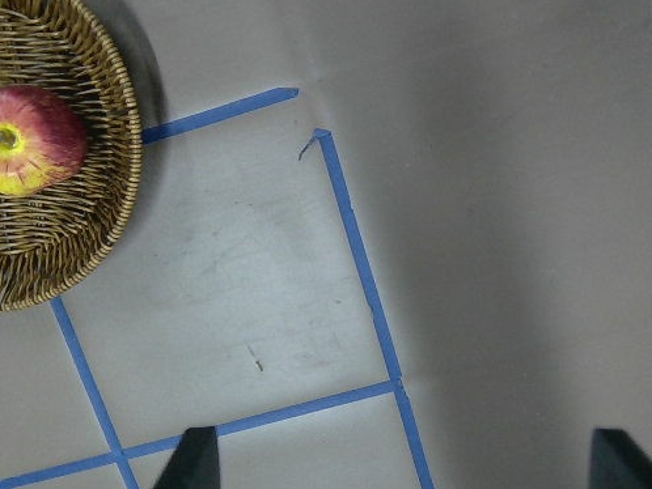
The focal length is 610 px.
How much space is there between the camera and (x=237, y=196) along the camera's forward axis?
0.442 m

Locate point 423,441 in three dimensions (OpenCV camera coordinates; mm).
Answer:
(77, 156, 476)

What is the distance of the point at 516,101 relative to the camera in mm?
417

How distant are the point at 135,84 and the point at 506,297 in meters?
0.308

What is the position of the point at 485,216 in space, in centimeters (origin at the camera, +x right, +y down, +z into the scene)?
(11.5, -2.0, 43.6)

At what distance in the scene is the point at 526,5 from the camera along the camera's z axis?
0.403m

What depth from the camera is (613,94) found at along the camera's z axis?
413 mm

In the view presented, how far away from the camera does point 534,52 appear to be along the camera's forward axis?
409 mm

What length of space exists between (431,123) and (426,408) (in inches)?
8.60

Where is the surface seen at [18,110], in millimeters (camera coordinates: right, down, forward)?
(-187, -82, 374)

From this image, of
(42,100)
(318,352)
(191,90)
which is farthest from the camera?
(318,352)

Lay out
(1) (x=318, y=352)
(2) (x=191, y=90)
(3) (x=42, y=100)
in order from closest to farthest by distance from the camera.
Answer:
(3) (x=42, y=100)
(2) (x=191, y=90)
(1) (x=318, y=352)

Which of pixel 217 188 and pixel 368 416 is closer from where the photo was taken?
pixel 217 188

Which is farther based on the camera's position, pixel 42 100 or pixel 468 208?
pixel 468 208

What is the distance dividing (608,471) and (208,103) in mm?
362

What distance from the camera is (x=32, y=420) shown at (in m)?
0.490

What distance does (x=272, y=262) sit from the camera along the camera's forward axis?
1.479 feet

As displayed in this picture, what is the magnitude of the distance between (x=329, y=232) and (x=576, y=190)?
0.590ft

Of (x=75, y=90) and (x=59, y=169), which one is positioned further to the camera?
(x=75, y=90)

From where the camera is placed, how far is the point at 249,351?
1.533 feet

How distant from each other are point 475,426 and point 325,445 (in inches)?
4.70

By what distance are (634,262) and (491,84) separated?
0.168 m

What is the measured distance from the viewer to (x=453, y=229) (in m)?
0.439
